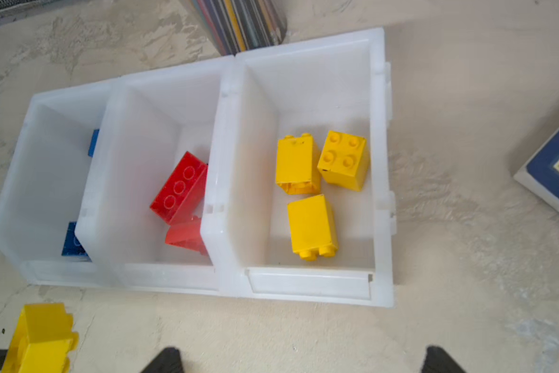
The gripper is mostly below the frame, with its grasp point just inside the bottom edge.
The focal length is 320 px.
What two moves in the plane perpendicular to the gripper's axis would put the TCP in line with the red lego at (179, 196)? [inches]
4.6 inches left; 2.5 inches down

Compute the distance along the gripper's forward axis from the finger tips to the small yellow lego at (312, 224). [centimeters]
15.1 centimeters

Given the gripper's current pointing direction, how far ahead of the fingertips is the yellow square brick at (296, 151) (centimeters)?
19.5 centimeters

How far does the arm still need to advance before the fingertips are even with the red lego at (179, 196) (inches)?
8.6 inches

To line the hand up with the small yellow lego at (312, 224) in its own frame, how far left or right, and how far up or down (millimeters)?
10 millimeters right; 49 millimeters down

